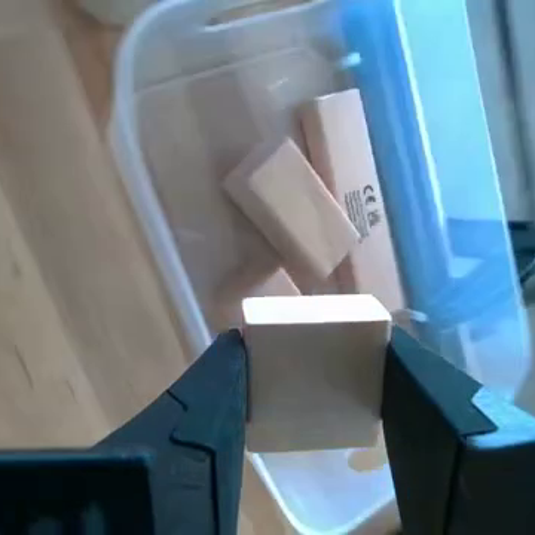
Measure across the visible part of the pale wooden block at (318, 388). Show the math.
Real size ≈ 3.4 cm
Edges: (315, 295), (320, 447)
Size in the image = √((320 - 315)² + (447 - 295)²) = 152 px
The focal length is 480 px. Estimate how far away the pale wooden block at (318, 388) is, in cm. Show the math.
Depth = focal length × real size / size in the image = 480 × 3.4 / 152 = 10.7 cm
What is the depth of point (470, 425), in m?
0.07
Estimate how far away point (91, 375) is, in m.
0.22
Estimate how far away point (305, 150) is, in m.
0.25
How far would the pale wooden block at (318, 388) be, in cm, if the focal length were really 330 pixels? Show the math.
Depth = focal length × real size / size in the image = 330 × 3.4 / 152 = 7.4 cm
